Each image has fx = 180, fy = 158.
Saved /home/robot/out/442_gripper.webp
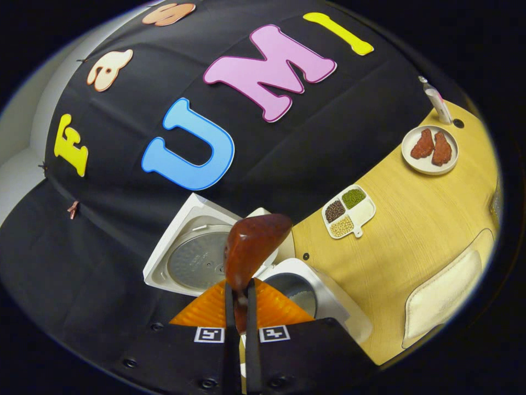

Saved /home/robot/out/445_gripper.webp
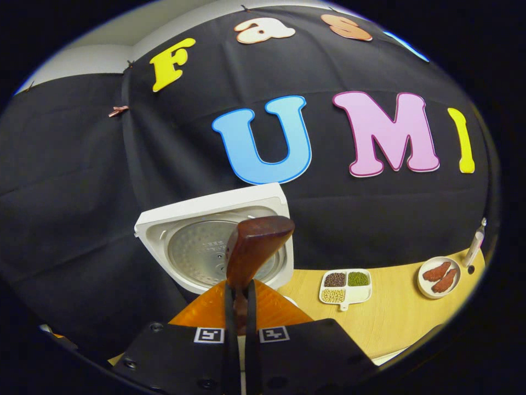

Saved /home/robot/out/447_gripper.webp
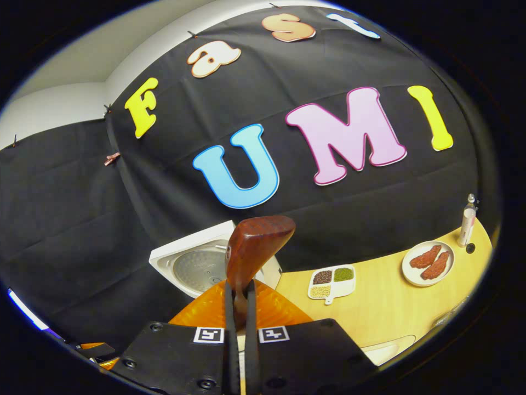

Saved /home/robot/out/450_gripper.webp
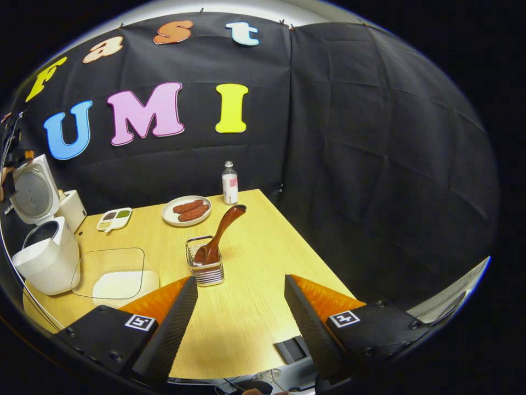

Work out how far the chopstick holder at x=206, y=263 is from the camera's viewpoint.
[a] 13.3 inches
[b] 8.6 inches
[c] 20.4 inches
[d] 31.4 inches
a
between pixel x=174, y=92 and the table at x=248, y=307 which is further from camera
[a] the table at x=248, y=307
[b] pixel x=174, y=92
b
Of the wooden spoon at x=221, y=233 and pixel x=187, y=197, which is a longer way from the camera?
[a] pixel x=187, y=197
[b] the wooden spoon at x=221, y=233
a
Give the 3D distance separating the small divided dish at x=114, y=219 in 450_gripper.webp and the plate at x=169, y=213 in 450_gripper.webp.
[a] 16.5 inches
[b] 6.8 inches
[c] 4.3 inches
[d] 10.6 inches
d
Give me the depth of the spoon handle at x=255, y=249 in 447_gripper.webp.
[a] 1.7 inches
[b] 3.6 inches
b
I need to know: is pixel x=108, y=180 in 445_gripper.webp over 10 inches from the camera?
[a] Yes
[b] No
a
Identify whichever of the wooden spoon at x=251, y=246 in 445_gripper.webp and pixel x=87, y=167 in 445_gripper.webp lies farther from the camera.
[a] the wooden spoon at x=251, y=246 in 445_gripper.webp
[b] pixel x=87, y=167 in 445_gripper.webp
b
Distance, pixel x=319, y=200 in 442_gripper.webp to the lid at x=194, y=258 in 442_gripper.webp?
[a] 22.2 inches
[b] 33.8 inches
a
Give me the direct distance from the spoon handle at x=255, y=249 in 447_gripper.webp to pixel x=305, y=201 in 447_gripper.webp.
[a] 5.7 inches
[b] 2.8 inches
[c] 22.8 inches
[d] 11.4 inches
c
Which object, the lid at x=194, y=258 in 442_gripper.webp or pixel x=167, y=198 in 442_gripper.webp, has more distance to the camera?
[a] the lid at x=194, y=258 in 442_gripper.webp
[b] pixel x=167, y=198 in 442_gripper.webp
b
